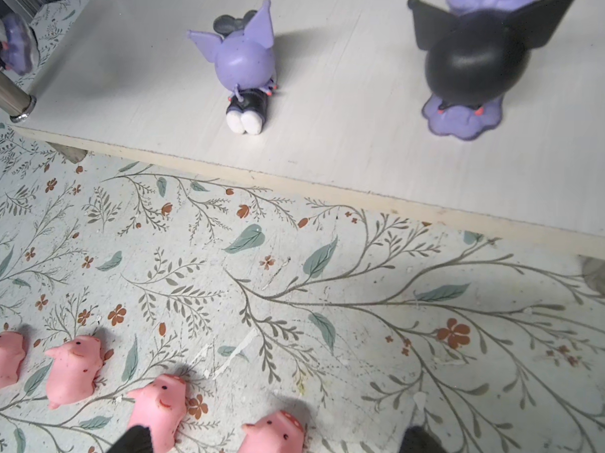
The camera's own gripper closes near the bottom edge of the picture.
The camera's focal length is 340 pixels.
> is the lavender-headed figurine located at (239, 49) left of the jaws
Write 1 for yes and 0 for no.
1
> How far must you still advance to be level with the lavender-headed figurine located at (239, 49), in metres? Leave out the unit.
0.150
